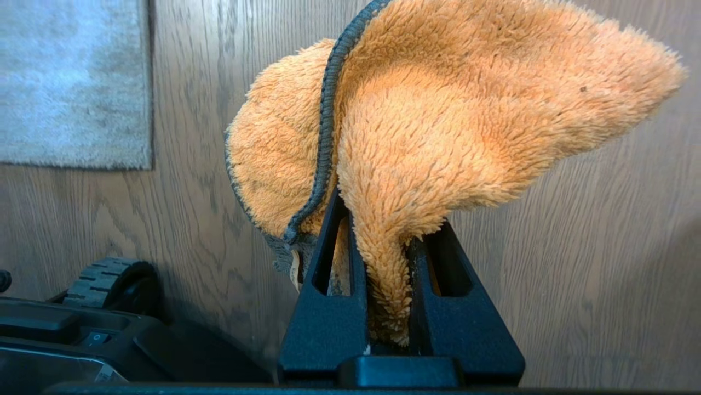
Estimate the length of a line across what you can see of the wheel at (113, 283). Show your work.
Actual size ≈ 11.5 cm
Edge pixels: (78, 279), (160, 289)
Size in the image = √((160 - 78)² + (289 - 279)²) = 83 px
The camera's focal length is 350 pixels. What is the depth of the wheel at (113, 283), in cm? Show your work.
Depth = focal length · actual size / size in the image = 350 · 11.5 / 83 = 48.5 cm
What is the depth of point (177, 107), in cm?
50.5
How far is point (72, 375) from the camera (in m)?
0.311
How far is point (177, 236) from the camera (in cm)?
54.0
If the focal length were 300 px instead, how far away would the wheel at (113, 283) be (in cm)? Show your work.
Depth = focal length · actual size / size in the image = 300 · 11.5 / 83 = 41.6 cm
